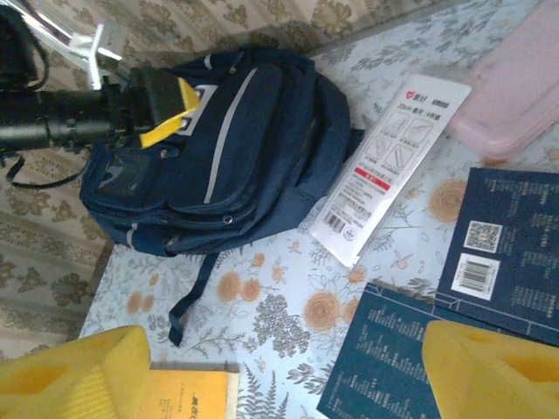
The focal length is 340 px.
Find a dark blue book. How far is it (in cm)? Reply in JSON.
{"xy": [500, 279], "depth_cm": 27.0}
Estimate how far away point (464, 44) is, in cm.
39.3
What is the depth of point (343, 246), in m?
0.37
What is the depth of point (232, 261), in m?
0.47
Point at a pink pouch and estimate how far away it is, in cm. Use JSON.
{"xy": [511, 104], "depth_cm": 30.2}
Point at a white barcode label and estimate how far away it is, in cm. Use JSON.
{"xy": [476, 271], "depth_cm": 28.3}
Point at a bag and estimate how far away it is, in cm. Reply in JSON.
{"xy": [265, 144], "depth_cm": 42.8}
